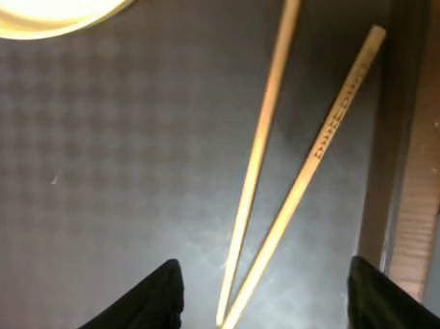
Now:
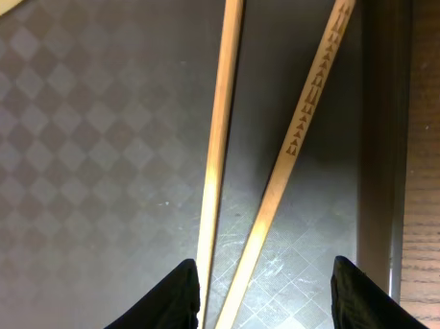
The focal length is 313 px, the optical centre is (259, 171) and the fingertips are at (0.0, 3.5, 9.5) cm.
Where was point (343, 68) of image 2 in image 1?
[365, 95]
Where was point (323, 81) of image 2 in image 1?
[348, 103]
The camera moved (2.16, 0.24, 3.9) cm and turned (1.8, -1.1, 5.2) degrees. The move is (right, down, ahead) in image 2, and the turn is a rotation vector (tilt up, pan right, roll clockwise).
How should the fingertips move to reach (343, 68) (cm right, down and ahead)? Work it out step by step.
Same point in image 1: (365, 95)
Lens distortion: small
Corrected for the turn = (365, 95) rotated by (-1.8, 1.1, -5.2) degrees = (364, 95)
Disparity in y = 95 - 68 = 27 px
Pixels from centre = 95 - 171 = -76 px
Depth = (focal length · move down - pixels from centre · move ahead) / disparity = (313 · 0.24 - (-76) · 3.9) / 27 = (75.12 - (-296.4)) / 27 = 371.52 / 27 = 13.8 cm
Right of the camera = (x - centre x) · depth / focal length = (343 - 259) · 13.8 / 313 = 3.7 cm
Down from the camera = (y - centre y) · depth / focal length = (68 - 171) · 13.8 / 313 = -4.5 cm
From the fingertips = (right, down, depth) - fingertips = (3.7, -4.5, 13.8) - (0.0, 3.5, 9.5) = (3.7, -8.0, 4.3) cm
Would the fingertips close on that exact spot? no
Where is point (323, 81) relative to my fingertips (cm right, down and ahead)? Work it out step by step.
Same point in image 1: (348, 103)
Lens distortion: small
Corrected for the turn = (348, 103) rotated by (-1.8, 1.1, -5.2) degrees = (348, 105)
Disparity in x = 348 - 323 = 25 px
Pixels from centre = 348 - 259 = 89 px
Depth = (focal length · move right - pixels from centre · move ahead) / disparity = (313 · 2.16 - 89 · 3.9) / 25 = (676.08 - 347.1) / 25 = 328.98 / 25 = 13.2 cm
Right of the camera = (x - centre x) · depth / focal length = (323 - 259) · 13.2 / 313 = 2.7 cm
Down from the camera = (y - centre y) · depth / focal length = (81 - 171) · 13.2 / 313 = -3.8 cm
From the fingertips = (right, down, depth) - fingertips = (2.7, -3.8, 13.2) - (0.0, 3.5, 9.5) = (2.7, -7.3, 3.7) cm
Would the fingertips close on that exact spot? no
